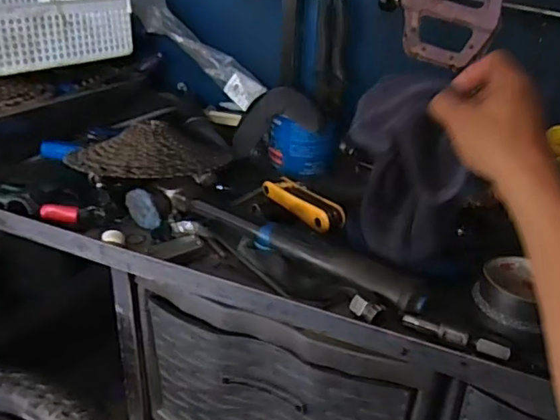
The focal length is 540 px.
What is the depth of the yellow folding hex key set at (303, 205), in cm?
67.4
